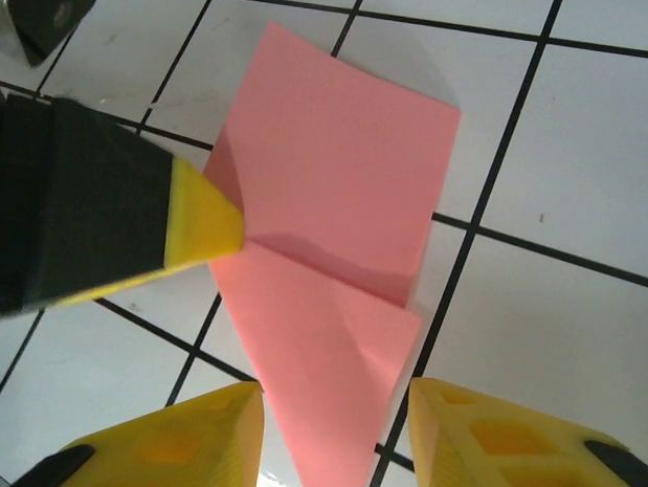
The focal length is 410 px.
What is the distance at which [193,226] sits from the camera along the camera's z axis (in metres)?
0.132

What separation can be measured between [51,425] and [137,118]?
0.579ft

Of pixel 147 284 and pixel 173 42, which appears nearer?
pixel 147 284

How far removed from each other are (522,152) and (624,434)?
11.7 centimetres

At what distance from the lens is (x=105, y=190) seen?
0.117 m

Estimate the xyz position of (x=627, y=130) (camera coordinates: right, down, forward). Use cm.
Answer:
(12.9, -4.8, 17.4)

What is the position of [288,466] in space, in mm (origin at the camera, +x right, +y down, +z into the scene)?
(-15, 94, 173)

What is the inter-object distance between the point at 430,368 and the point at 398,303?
0.097ft

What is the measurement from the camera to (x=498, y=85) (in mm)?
196

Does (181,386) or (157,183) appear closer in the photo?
(157,183)

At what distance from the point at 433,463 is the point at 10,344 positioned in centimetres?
25.2

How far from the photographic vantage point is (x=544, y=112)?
186 millimetres

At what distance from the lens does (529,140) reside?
0.184 meters

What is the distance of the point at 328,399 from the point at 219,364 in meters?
0.056

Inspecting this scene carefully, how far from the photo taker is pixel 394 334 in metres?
0.174

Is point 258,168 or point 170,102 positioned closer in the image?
point 258,168

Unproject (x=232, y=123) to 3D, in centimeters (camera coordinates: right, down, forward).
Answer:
(-4.9, -6.4, 22.3)

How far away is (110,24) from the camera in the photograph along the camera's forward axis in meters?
0.285

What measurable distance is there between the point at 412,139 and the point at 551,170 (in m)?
0.061

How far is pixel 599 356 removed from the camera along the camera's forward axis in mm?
153

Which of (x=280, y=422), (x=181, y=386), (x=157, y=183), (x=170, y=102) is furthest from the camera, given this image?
(x=170, y=102)

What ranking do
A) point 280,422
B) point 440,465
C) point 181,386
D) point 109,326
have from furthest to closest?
point 109,326 → point 181,386 → point 280,422 → point 440,465

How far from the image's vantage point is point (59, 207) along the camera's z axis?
0.110 m
